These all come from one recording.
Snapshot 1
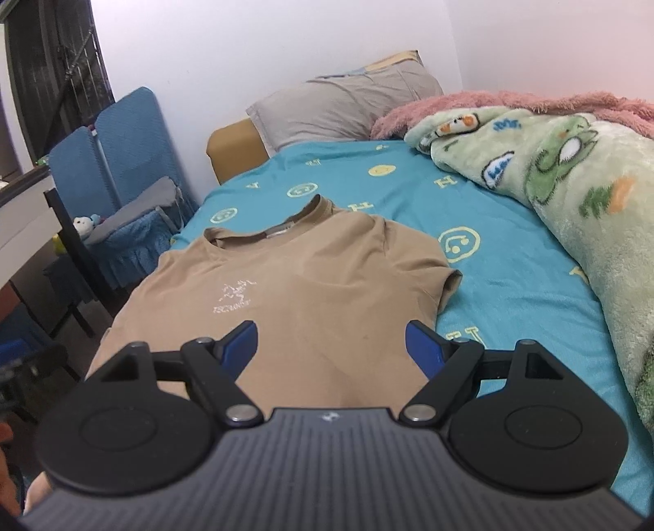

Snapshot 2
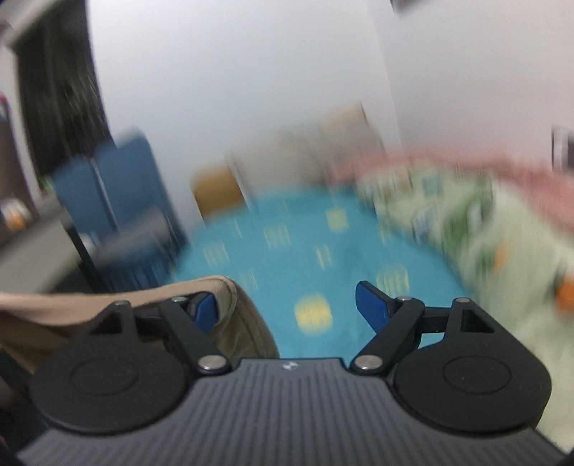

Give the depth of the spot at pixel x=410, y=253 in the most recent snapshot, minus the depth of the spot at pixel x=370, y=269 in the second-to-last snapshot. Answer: 234 mm
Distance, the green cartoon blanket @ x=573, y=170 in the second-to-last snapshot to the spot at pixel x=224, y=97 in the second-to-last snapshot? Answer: roughly 1209 mm
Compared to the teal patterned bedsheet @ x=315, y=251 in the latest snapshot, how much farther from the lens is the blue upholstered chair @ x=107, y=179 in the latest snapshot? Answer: roughly 503 mm
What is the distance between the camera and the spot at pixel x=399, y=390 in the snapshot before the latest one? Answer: roughly 231 mm
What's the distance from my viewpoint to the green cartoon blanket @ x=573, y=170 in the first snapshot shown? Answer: roughly 273 mm
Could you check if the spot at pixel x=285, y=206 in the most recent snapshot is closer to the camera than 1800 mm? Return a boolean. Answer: true
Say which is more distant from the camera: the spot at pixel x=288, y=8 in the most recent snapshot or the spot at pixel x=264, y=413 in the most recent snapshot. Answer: the spot at pixel x=288, y=8 in the most recent snapshot
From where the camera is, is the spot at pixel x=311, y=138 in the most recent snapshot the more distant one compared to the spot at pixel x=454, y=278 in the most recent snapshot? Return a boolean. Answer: true
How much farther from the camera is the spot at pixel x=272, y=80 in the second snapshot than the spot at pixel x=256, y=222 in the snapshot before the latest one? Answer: 552 mm
